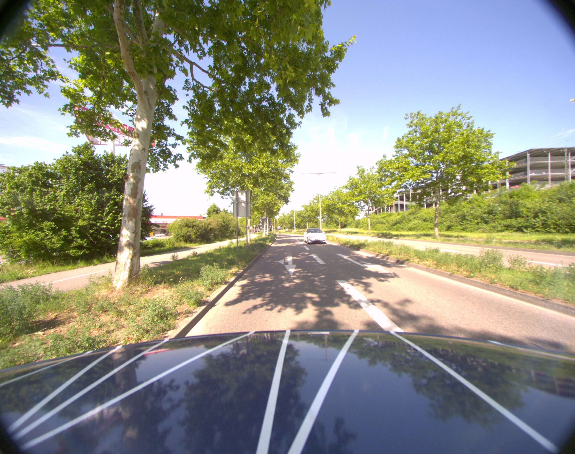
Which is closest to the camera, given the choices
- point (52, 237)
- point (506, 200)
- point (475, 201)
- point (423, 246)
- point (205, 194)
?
point (52, 237)

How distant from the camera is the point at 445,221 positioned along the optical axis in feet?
113

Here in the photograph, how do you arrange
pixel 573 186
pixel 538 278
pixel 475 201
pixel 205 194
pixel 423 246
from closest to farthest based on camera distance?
pixel 538 278, pixel 423 246, pixel 205 194, pixel 573 186, pixel 475 201

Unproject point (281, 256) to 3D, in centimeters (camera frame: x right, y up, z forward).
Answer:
(-41, -165, 1224)

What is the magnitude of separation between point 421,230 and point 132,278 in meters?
42.3

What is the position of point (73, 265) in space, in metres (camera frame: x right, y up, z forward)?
(-10.29, -1.74, 9.65)

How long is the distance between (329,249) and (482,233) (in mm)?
23081

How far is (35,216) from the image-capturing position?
8.82m

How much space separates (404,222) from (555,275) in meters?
45.5

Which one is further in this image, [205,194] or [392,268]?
[205,194]

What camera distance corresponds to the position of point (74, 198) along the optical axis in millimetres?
11401

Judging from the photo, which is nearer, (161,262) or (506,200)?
(161,262)

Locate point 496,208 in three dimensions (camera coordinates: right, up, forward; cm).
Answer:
(2767, 271, 2687)

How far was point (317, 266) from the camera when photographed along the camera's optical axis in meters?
8.72

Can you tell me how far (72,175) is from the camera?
1049cm

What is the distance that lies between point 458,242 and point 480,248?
243 cm

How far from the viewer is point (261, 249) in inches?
549

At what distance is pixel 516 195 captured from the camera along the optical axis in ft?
95.1

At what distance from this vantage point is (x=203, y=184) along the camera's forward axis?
1734cm

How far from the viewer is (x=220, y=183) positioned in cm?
1932

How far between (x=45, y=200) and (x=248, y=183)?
12.8 m

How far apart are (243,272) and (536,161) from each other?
85675mm

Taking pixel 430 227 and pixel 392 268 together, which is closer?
pixel 392 268
